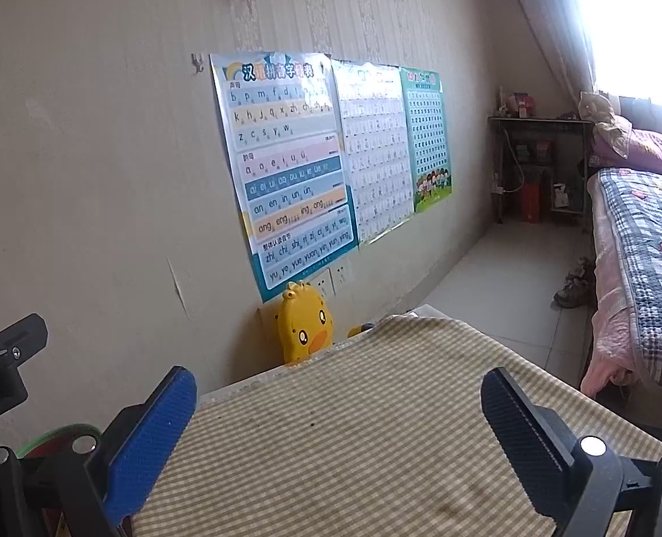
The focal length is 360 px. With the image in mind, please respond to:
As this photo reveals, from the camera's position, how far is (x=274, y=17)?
70.5 cm

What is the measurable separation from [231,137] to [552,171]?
7.335 feet

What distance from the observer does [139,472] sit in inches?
2.72

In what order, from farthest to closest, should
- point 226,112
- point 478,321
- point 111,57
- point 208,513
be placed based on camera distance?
1. point 478,321
2. point 226,112
3. point 111,57
4. point 208,513

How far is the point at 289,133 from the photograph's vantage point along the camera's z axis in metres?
0.816

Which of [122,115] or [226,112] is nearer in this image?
[122,115]

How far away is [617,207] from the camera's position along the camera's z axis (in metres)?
0.888

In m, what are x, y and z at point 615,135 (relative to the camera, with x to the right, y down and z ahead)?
(1.591, -0.758, 1.410)

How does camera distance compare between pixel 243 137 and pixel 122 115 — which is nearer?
pixel 122 115

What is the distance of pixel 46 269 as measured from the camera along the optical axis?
450 mm

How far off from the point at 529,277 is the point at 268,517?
1.599 metres

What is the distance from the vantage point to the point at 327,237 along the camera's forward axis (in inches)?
38.74

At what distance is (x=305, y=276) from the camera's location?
93.7 centimetres

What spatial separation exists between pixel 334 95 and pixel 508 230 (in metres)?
1.641

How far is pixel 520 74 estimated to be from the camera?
202.6cm

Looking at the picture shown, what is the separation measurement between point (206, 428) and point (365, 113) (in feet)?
3.171

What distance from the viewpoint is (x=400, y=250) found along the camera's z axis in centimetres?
129.8

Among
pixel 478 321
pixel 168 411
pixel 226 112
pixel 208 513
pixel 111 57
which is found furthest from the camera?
pixel 478 321

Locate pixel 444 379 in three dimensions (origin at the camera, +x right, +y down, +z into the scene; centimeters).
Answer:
(14.8, 14.6, 43.2)

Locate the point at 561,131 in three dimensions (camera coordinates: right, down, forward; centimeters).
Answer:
(159.2, -96.3, 194.6)

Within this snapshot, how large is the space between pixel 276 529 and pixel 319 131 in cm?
87.3

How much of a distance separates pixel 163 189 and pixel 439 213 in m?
1.228

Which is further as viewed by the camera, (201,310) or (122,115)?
(201,310)
